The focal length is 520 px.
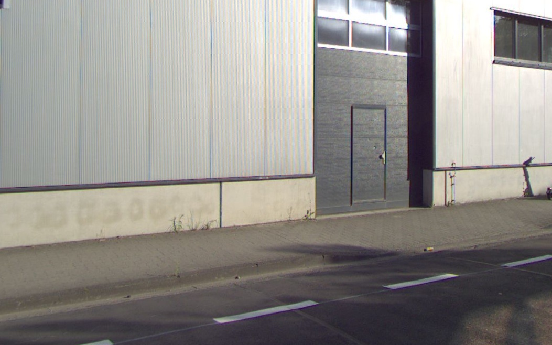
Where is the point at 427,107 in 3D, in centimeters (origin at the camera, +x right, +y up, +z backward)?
(313, 129, -1074)

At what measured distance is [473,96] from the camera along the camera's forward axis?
1149cm

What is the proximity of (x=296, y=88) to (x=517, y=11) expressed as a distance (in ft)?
22.8

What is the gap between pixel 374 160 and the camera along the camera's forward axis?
10.4 metres

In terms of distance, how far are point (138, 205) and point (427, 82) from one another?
255 inches

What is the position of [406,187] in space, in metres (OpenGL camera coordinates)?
(2.70, -0.28, -10.92)

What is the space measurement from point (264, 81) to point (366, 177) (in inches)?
117

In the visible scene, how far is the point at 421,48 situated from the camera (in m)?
10.7

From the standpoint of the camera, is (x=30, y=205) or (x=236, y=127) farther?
(x=236, y=127)

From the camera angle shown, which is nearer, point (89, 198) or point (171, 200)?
point (89, 198)

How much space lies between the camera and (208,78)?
26.3ft

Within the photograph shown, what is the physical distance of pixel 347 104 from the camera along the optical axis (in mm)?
9960

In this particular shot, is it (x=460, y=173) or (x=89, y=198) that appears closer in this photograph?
(x=89, y=198)

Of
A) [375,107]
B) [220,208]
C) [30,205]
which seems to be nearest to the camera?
[30,205]

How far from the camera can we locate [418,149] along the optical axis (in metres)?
11.1

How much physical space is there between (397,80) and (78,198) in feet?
22.0

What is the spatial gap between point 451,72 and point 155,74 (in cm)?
660

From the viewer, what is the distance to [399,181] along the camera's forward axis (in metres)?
10.8

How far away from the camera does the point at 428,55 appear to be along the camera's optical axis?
35.1 ft

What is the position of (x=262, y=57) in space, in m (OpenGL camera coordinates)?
(-0.23, 1.86, -8.53)

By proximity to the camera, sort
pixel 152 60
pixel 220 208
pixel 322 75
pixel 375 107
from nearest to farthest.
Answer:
1. pixel 152 60
2. pixel 220 208
3. pixel 322 75
4. pixel 375 107

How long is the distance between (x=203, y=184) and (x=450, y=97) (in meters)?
5.96

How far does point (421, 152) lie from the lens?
432 inches
